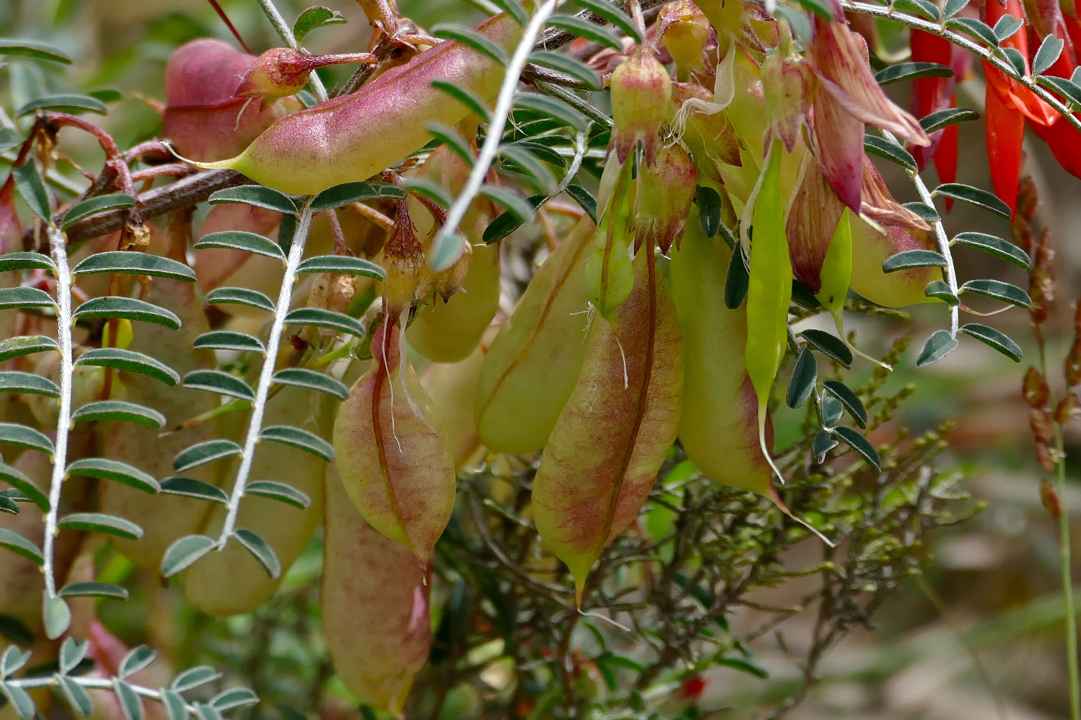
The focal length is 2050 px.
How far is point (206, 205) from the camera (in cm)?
28.6
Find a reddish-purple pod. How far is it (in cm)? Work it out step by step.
Position in the image: (374, 119)
Endpoints: (222, 168), (515, 43)
Span in pixels = √((515 − 222)² + (168 − 43)²) = 319 px
True span ≈ 4.0 cm
Distance from the camera = focal length × true span / span in pixels = 2050 × 4.0 / 319 = 25.7 cm
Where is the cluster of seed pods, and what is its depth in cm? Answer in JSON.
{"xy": [422, 328], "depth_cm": 28.3}
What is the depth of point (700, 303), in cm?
26.8
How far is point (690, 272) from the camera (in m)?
0.268
